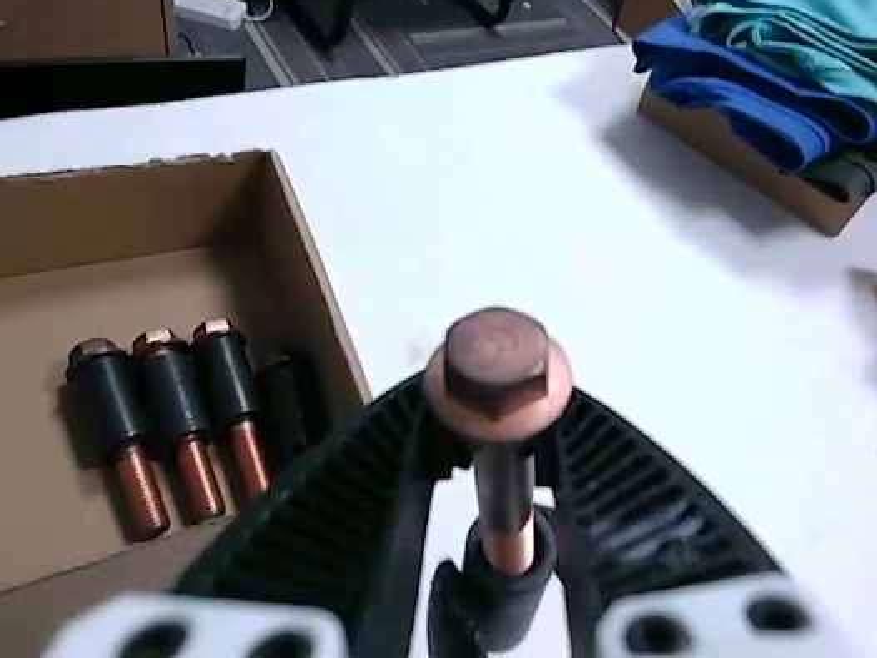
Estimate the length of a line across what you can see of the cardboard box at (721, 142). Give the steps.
Physical size ≈ 13.6 cm
Endpoints: (643, 95), (848, 220)
Size in pixels = sqrt((848 - 643)^2 + (220 - 95)^2) = 240 px
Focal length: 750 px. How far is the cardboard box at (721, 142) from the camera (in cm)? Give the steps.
Depth = focal length * physical size / size in pixels = 750 * 13.6 / 240 = 42.5 cm
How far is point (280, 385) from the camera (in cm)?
26.9
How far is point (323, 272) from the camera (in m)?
0.268
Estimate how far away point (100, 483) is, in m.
0.246
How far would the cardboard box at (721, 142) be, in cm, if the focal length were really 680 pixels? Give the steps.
Depth = focal length * physical size / size in pixels = 680 * 13.6 / 240 = 38.5 cm
